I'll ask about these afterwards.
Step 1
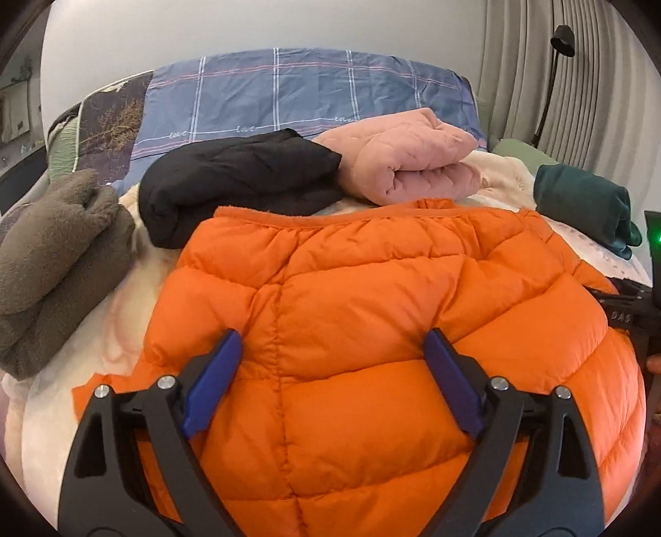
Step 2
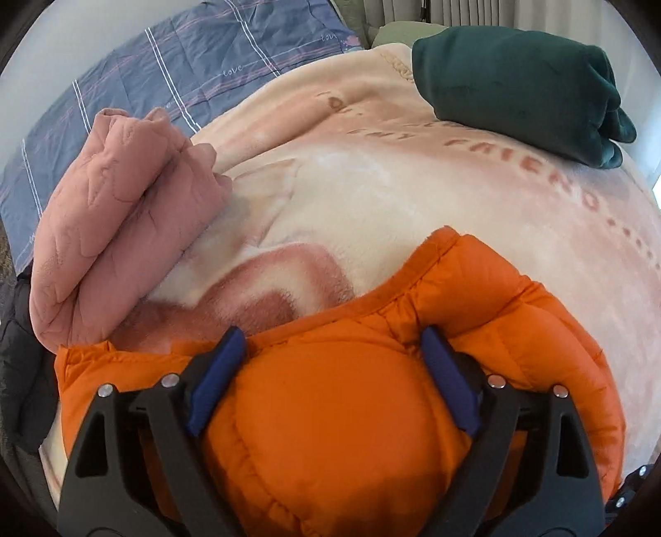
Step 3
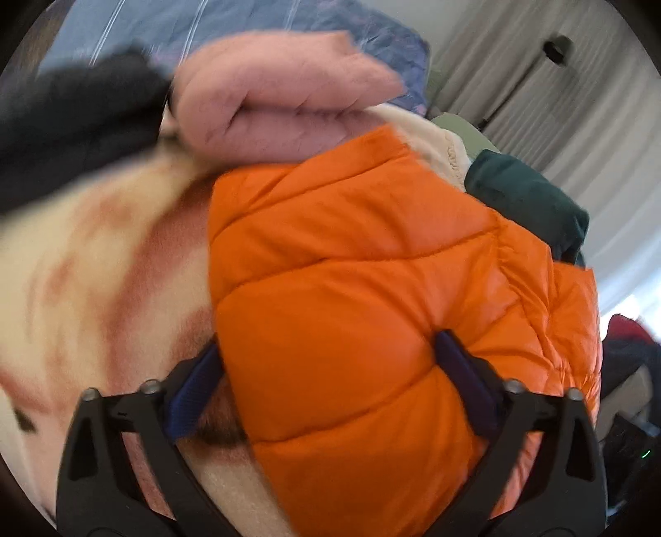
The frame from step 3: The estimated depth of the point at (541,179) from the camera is 290 millimetres.
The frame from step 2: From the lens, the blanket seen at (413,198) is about 155 millimetres away.
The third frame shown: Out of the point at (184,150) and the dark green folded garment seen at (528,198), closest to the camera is the point at (184,150).
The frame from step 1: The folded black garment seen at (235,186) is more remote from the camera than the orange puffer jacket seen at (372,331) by 124 millimetres.
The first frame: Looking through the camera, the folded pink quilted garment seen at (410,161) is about 280 millimetres away.
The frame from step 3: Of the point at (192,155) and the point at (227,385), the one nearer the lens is the point at (227,385).
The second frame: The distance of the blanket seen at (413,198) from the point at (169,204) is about 166 millimetres.
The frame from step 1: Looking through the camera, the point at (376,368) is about 106 millimetres away.
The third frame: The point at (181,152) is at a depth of 141 millimetres.
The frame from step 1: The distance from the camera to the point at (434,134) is 293 millimetres.
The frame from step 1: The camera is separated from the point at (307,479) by 69 millimetres.
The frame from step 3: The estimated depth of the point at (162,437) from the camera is 44 millimetres.
